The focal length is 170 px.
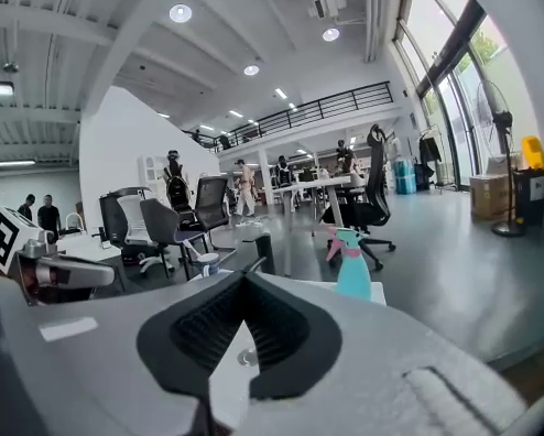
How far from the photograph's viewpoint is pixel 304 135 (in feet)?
17.662

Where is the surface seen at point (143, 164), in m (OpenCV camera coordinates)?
(-2.655, -1.063, 2.721)

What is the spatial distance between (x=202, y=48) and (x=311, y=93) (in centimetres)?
420.5

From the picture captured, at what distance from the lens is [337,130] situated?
518.1cm

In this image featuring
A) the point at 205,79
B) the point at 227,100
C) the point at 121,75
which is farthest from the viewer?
the point at 227,100

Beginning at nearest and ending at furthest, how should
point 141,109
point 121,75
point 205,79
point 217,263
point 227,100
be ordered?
point 217,263 → point 141,109 → point 121,75 → point 205,79 → point 227,100

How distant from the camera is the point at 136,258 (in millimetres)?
1771

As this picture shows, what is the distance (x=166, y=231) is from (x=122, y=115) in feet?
10.515

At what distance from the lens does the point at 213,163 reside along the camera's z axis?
494.4 centimetres

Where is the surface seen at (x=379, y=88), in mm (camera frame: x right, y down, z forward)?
(3701, -4006, 4114)

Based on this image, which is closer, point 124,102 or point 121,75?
point 124,102

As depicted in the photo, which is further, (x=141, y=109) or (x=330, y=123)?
(x=330, y=123)

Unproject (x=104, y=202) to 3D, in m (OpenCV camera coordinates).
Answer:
(-2.300, -0.144, 1.612)

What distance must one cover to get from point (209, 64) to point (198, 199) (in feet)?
21.241

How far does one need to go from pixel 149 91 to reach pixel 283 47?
224.34 inches

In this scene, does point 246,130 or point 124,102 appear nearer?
point 124,102

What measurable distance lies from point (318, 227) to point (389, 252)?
2.689ft

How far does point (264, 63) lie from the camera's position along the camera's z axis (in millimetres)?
4867

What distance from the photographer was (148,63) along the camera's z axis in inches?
127.22

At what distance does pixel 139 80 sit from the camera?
3.786 m

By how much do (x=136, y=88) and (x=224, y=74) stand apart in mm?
3735

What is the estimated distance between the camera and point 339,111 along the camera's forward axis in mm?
4938

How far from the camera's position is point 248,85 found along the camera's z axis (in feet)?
19.294
